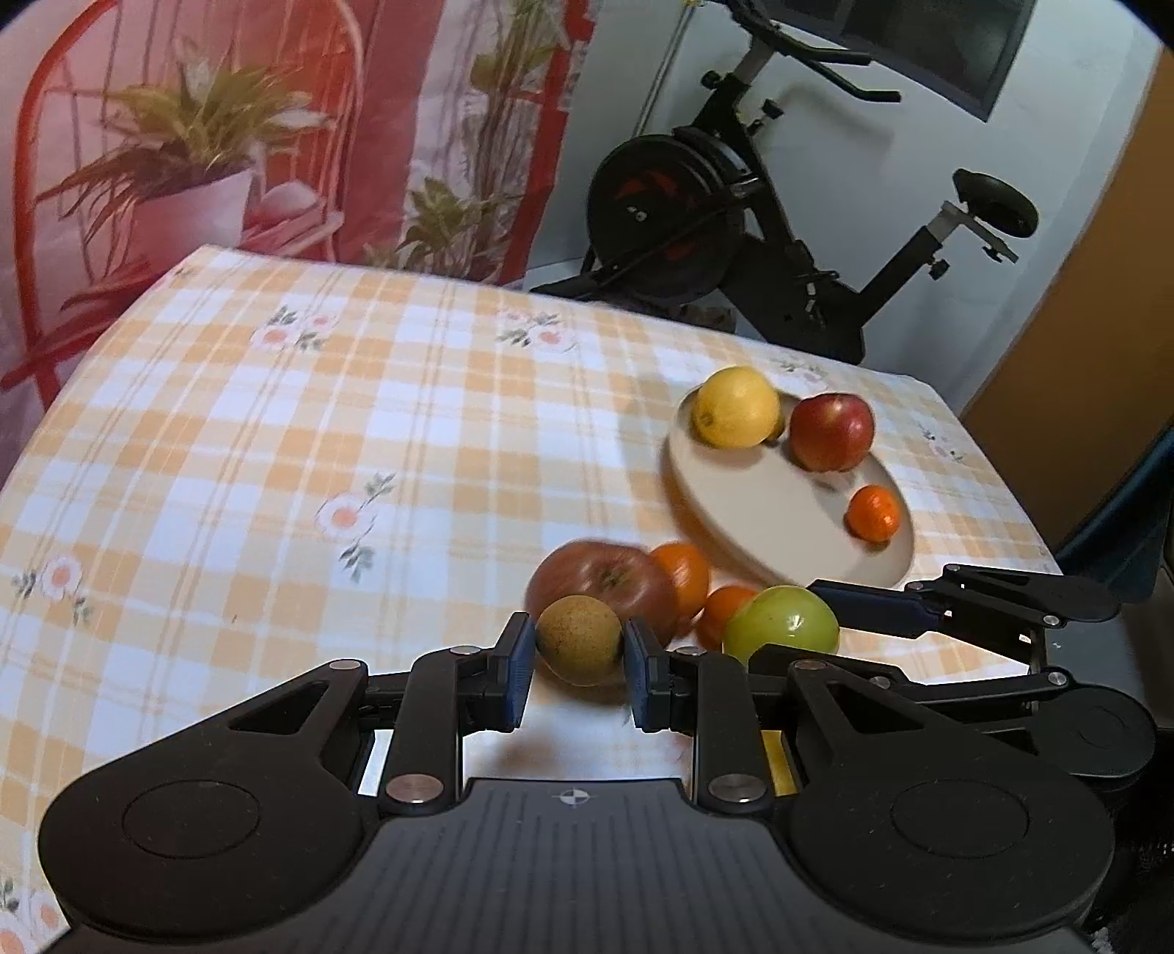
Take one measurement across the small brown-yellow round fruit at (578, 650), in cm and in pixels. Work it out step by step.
True span ~ 2.6 cm
Opposite edges: (578, 595), (578, 685)
Apparent span = 685 - 595 = 90 px
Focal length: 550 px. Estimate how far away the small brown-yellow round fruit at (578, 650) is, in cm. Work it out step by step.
Distance from the camera = focal length * true span / apparent span = 550 * 2.6 / 90 = 15.9 cm
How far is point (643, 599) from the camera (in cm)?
21.2
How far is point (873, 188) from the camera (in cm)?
112.0
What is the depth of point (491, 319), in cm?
42.3
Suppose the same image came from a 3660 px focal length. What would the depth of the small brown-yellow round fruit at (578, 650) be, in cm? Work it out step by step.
Distance from the camera = focal length * true span / apparent span = 3660 * 2.6 / 90 = 105.7 cm
